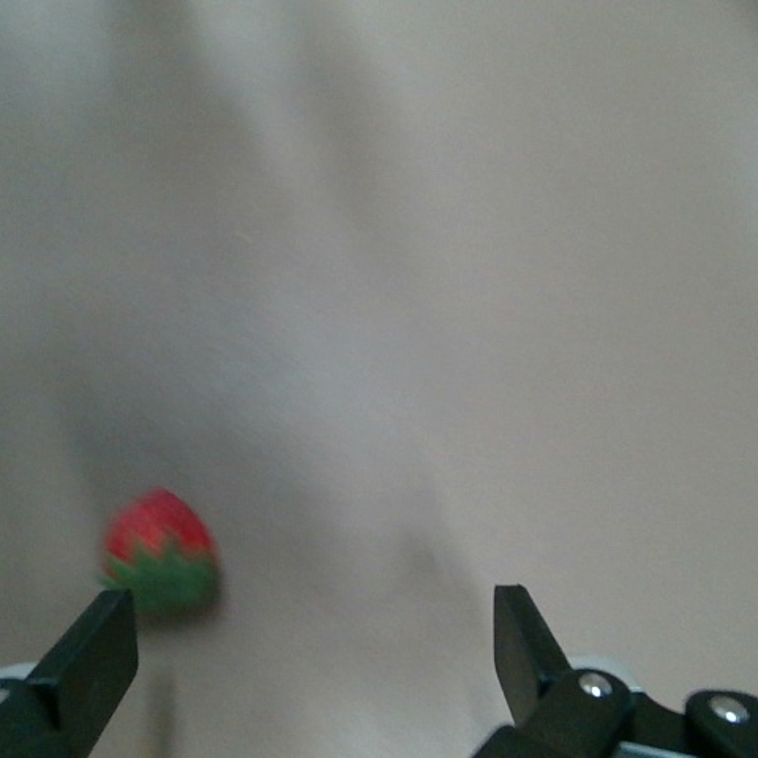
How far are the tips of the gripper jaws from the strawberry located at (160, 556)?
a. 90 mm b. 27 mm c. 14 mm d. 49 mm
d

